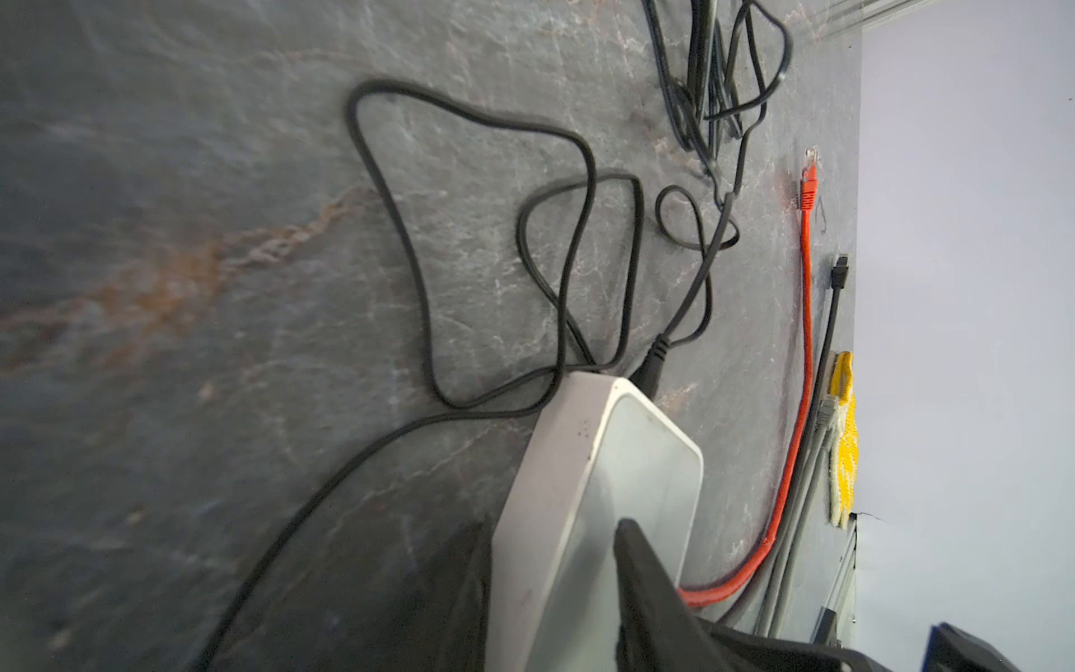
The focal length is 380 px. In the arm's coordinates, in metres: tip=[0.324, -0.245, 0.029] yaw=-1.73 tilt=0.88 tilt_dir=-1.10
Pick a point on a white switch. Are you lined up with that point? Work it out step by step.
White switch: pixel (600, 483)
Spot straight below the gripper: (540, 549)
Gap right in the image ≈ 0.013 m
Gap up in the image ≈ 0.014 m
Image right, in the arm's axes = (cos(yaw), sin(yaw)) = (cos(-1.73), sin(-1.73)) = (-0.159, -0.987)
Image up, in the arm's axes = (-sin(yaw), cos(yaw)) = (0.987, -0.159)
Move = gap right × image right + gap up × image up = 0.013 × (-0.159, -0.987) + 0.014 × (0.987, -0.159) = (0.012, -0.015) m
Target = tip + move = (0.324, -0.245) + (0.012, -0.015) = (0.336, -0.260) m
Length of the move = √(0.012² + (-0.015)²) = 0.019 m
Lined up (within 0.02 m)? 0.019 < 0.02, so yes
